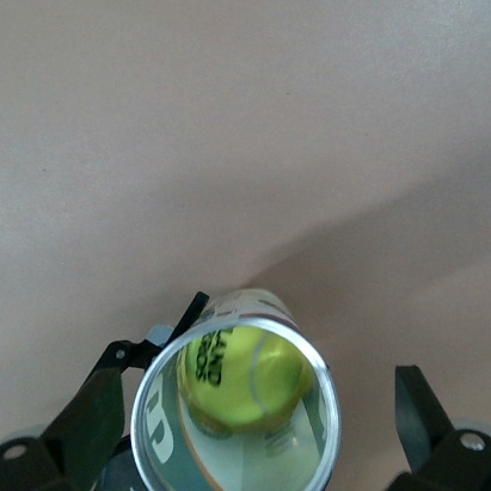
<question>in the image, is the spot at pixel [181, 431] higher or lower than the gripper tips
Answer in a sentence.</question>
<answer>In the image, the spot at pixel [181, 431] appears lower than the gripper tips.</answer>
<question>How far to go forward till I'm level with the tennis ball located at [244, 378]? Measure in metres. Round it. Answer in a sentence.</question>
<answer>Projected onto the approach axis, the distance from the fingertips to the tennis ball located at [244, 378] comes to 0.09 metres.</answer>
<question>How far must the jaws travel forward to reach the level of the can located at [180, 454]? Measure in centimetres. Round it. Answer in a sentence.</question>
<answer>Along the gripper's pointing direction, the can located at [180, 454] lies ahead of the fingertips by 6 centimetres.</answer>
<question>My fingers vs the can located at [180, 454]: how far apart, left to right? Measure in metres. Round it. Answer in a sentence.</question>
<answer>In the left-right direction, the can located at [180, 454] is displaced from the claw by 0.04 metres left.</answer>
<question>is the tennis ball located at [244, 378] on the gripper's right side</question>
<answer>no</answer>
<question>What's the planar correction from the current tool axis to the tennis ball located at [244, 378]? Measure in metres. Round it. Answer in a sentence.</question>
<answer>To center the tennis ball located at [244, 378] on the tool axis, the gripper moves 0.01 metres left and 0.05 metres down.</answer>
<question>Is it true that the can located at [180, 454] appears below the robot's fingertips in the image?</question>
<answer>Yes.</answer>
